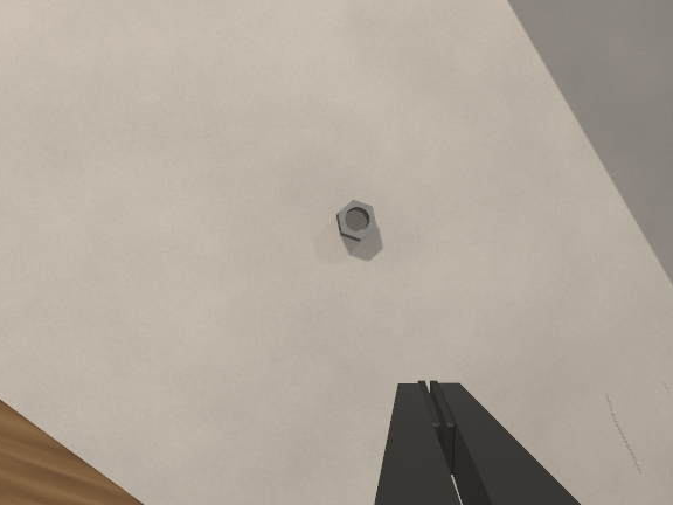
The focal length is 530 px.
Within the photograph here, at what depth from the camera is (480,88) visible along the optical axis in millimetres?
156

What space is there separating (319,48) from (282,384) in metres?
0.095

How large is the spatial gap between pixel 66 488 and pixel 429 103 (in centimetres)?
14.0

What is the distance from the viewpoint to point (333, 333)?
0.143 meters

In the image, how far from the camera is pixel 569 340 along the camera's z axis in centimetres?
15.0

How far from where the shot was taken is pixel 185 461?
136mm

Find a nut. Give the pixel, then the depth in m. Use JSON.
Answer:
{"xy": [361, 208], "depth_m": 0.144}

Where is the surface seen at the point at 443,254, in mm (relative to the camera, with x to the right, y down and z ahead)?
(30, 1, 149)

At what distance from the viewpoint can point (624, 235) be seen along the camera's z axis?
0.156m

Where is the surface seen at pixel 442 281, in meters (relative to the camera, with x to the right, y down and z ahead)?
(0.030, 0.008, 0.148)

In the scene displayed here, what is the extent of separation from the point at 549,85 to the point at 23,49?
0.488 ft

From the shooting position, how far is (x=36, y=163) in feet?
0.460

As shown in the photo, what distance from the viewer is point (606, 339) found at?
0.497 ft

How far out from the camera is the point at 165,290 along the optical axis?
140 millimetres

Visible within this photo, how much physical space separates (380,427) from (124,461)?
0.066m
